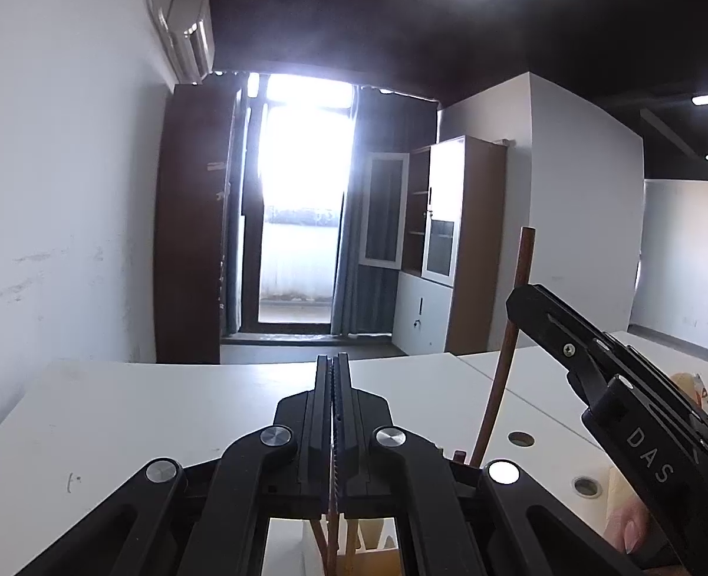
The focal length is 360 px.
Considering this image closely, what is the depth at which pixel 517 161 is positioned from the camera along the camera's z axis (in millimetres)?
2072

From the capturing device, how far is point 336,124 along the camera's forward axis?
9.411 ft

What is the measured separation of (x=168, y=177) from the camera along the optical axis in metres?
1.748

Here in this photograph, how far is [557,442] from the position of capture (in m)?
0.575

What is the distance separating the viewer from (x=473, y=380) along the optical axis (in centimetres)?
85.5

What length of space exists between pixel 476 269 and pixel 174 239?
185.1cm

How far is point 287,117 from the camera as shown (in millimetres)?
2775

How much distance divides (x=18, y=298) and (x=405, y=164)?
2684 mm

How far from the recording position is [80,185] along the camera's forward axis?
83.4 centimetres

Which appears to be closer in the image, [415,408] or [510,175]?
[415,408]

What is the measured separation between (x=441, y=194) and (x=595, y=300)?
1.457m

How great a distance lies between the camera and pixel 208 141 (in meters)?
1.766

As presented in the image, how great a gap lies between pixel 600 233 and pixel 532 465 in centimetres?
238.7

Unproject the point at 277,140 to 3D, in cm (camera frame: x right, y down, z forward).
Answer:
(-62.9, -123.6, 280.2)

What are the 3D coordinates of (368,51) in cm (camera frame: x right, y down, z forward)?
(13.9, -176.7, 229.3)

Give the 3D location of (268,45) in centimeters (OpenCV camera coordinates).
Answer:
(-60.0, -177.7, 217.0)

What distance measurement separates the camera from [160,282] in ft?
6.102

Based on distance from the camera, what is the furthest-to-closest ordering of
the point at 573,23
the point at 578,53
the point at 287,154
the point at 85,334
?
the point at 287,154 > the point at 578,53 > the point at 573,23 > the point at 85,334

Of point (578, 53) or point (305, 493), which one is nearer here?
point (305, 493)

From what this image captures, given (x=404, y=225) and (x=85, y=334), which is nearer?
(x=85, y=334)

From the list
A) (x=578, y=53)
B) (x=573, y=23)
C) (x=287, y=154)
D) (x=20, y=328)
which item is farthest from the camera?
(x=287, y=154)

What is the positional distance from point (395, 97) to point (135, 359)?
9.049ft

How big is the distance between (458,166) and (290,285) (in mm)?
1730
